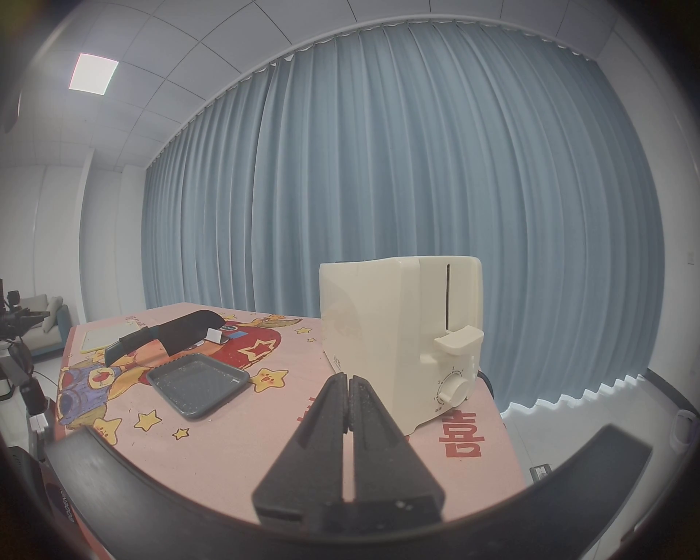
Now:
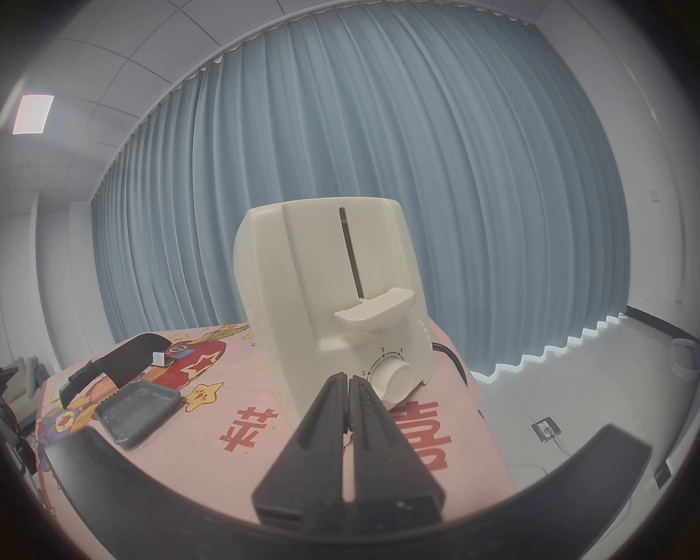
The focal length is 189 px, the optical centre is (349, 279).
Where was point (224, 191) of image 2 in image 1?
[284, 187]
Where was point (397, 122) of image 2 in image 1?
[459, 149]
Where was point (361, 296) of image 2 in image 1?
[447, 328]
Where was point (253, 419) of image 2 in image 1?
hidden
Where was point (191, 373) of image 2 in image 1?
[251, 356]
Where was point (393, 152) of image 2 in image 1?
[453, 178]
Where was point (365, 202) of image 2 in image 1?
[462, 260]
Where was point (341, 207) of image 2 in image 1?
[448, 263]
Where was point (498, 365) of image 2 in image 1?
[511, 404]
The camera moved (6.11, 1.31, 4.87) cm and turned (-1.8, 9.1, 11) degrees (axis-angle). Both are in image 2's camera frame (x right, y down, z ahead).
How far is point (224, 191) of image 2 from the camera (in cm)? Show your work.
In image 1: (284, 187)
Lens distortion: too large to triangulate
Depth ≈ 95.3 cm
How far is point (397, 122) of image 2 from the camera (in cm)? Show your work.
In image 1: (459, 149)
Lens distortion: too large to triangulate
Depth ≈ 78.1 cm
